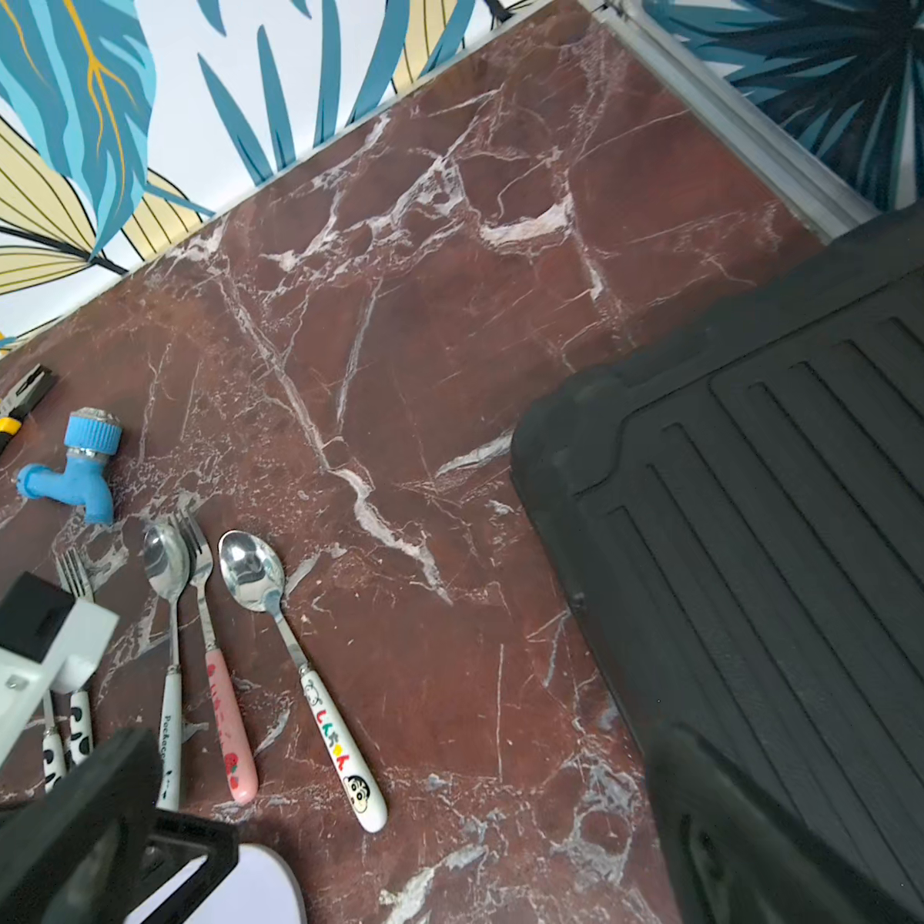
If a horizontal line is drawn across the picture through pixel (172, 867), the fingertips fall above it.
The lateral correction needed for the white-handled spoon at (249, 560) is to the left.
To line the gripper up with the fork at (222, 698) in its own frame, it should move 10.8 cm left and 17.4 cm down.
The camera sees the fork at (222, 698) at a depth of 31.3 cm.
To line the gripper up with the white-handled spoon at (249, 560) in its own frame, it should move 9.6 cm left and 11.1 cm down.
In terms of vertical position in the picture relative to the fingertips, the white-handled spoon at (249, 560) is further up.
